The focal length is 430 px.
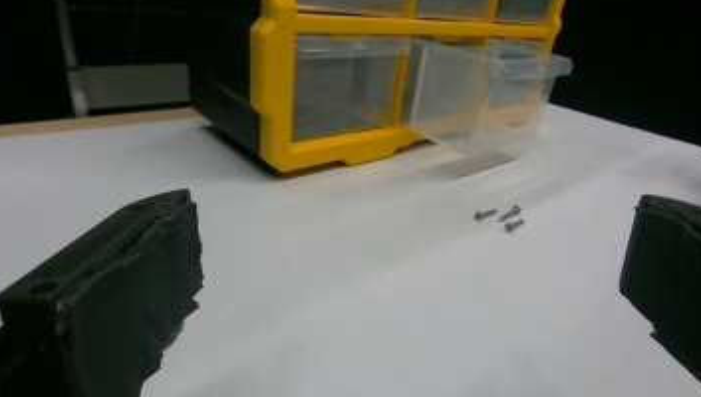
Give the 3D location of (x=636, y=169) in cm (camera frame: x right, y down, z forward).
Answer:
(30.5, -3.1, 44.3)

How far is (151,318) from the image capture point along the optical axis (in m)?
0.08

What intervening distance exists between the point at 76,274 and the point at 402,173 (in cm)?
32.3

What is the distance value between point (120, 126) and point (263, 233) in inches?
8.77

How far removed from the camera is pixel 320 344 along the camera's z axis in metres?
0.20

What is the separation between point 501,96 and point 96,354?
1.094 ft

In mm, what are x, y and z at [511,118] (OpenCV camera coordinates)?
(140, -70, 368)

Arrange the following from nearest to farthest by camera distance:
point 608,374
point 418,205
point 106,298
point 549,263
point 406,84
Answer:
point 106,298
point 608,374
point 549,263
point 418,205
point 406,84

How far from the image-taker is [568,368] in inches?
7.81

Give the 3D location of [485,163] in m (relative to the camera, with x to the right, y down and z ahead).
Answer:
(0.132, -0.034, 0.414)

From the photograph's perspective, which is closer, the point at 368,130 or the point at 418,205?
the point at 418,205

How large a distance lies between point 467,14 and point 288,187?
0.25 meters

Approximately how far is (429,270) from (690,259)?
0.598ft

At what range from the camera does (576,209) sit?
1.137 feet

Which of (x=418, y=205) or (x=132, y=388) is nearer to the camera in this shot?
(x=132, y=388)

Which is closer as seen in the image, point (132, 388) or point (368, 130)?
point (132, 388)

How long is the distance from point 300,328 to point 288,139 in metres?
0.16

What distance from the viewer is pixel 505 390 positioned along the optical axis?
184 mm

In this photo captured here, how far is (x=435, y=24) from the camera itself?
380 mm

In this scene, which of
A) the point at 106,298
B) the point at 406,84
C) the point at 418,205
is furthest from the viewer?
the point at 406,84

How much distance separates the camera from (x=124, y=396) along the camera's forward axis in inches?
2.68

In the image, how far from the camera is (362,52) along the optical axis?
0.33 metres

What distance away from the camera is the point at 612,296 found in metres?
0.25
